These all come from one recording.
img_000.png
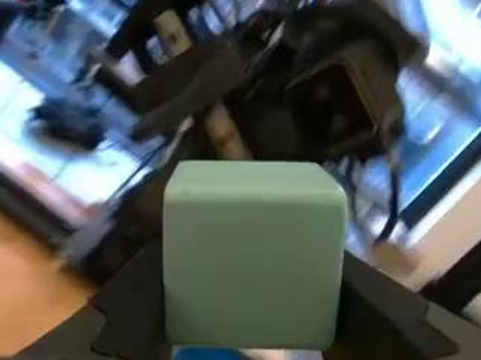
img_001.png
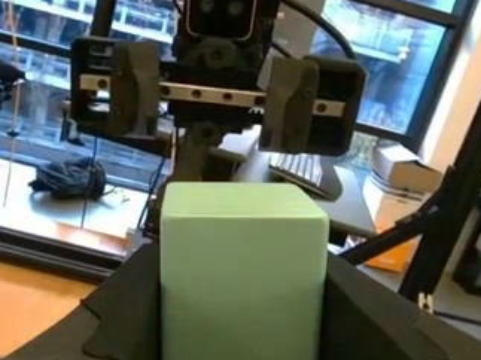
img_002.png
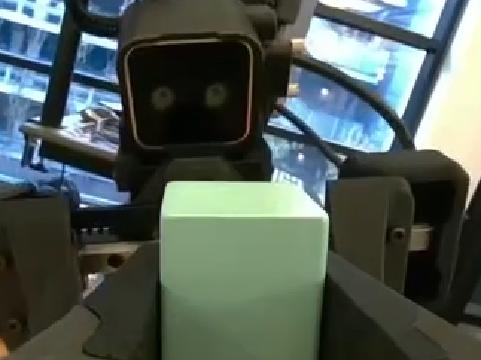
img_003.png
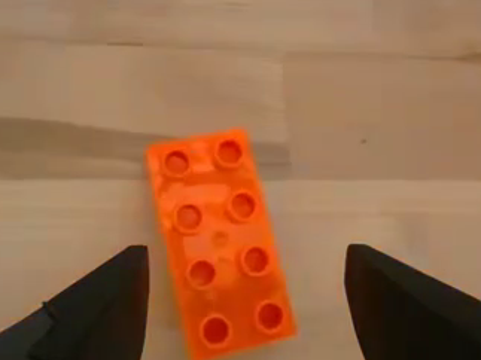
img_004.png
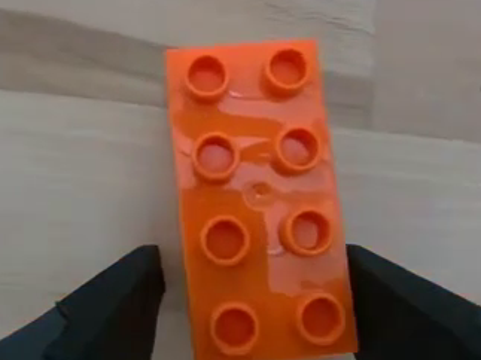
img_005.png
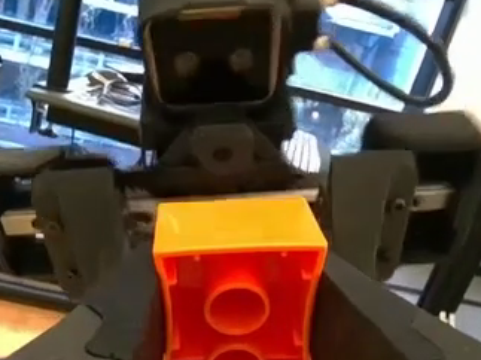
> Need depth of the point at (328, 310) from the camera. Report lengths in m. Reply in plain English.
The depth is 0.087 m.
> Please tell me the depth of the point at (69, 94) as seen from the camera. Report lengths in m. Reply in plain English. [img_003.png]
Depth: 0.152 m.
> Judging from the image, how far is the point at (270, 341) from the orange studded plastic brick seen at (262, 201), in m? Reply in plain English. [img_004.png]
About 0.026 m.
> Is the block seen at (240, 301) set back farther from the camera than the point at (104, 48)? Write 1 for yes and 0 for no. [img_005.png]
0
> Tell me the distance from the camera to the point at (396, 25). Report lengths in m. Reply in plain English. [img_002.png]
Approximately 3.345 m.
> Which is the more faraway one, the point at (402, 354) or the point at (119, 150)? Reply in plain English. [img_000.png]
Farther: the point at (119, 150)
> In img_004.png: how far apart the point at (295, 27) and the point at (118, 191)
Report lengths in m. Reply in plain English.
It's about 0.061 m.
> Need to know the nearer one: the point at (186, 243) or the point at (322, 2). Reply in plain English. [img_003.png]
That's the point at (186, 243).
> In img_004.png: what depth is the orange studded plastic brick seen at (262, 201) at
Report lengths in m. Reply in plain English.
Somewhere near 0.095 m.
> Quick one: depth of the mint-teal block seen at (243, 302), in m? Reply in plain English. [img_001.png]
Roughly 0.087 m.
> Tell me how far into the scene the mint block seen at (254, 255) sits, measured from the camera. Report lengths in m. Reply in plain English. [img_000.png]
That's 0.082 m.
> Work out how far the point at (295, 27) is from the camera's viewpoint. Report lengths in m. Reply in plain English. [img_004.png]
Roughly 0.124 m.
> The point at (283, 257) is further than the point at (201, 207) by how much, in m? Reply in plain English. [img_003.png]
About 0.025 m further away.
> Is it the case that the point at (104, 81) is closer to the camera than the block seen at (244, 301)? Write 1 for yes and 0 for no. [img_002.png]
0
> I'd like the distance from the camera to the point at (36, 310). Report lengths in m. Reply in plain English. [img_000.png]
0.531 m.
